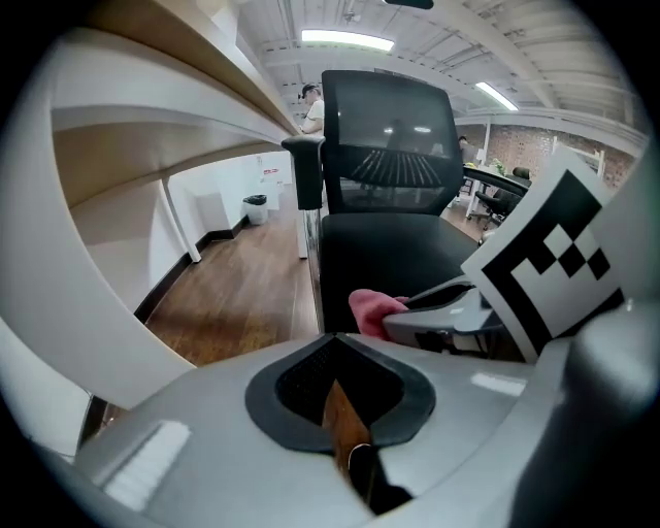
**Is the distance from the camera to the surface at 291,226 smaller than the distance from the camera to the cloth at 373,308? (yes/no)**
no

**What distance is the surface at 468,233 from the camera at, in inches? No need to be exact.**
60 in

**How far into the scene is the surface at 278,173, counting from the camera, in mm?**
2621 mm

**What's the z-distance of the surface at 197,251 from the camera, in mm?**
1031 mm

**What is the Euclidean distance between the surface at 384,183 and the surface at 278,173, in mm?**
2789 mm

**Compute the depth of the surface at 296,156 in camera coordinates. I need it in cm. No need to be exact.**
13 cm

